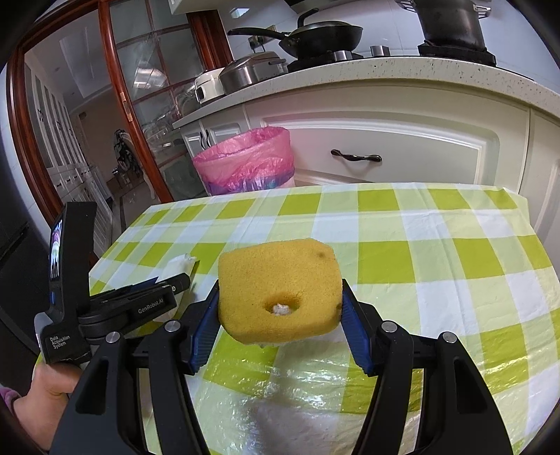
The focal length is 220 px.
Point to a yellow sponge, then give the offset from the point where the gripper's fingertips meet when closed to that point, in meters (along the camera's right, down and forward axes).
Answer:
(278, 283), offset (-0.003, -0.010, -0.022)

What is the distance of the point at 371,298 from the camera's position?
0.170 meters

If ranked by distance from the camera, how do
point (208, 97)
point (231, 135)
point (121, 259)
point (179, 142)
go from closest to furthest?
point (121, 259), point (231, 135), point (208, 97), point (179, 142)

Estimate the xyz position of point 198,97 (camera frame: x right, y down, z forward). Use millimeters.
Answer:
(-509, -828, 1077)

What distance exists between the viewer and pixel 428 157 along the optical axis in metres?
0.316

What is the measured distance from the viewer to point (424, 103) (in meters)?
0.258

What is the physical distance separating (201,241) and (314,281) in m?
0.243

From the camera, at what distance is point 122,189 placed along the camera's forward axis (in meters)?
4.106

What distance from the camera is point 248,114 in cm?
61.4

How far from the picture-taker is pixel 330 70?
1.048ft

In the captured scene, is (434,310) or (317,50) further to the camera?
(317,50)

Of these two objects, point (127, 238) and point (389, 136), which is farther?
point (127, 238)

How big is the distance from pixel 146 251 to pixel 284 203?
260 millimetres

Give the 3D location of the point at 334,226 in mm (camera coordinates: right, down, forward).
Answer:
(65, -7, 258)

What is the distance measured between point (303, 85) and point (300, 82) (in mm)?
12

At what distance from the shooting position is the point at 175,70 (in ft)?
3.529

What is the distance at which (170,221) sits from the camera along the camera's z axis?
40.0 cm

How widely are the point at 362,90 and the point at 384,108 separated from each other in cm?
5.5
